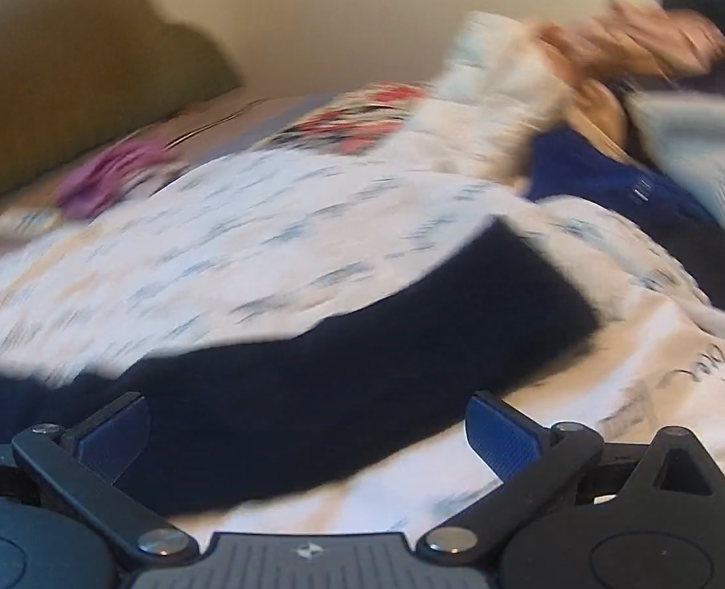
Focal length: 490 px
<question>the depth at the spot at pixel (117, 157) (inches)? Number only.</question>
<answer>30.2</answer>
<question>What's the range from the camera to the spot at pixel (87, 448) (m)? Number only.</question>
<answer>0.087</answer>
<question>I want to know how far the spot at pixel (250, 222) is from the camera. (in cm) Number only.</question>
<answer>42.0</answer>
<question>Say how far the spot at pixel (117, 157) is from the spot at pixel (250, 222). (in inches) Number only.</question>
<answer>20.2</answer>
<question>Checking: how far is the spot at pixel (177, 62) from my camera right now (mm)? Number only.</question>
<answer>1492</answer>
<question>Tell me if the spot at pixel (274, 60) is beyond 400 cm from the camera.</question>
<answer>no</answer>
